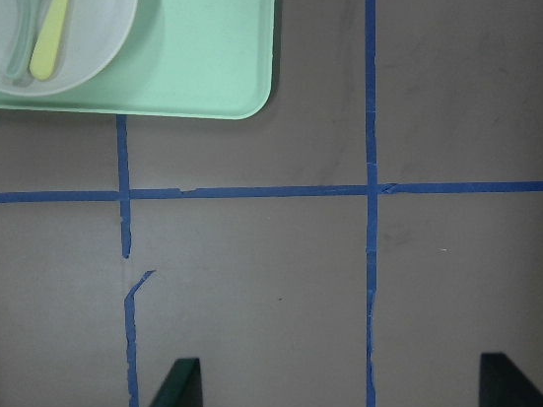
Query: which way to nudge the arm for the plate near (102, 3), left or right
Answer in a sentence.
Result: With the gripper as reference, the plate near (102, 3) sits to the left.
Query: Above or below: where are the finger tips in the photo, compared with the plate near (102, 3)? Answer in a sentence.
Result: In the photo, the finger tips are below the plate near (102, 3).
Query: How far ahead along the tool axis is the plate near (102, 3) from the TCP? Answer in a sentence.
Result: The along-axis distance from the fingertips to the plate near (102, 3) works out to 11.5 in.
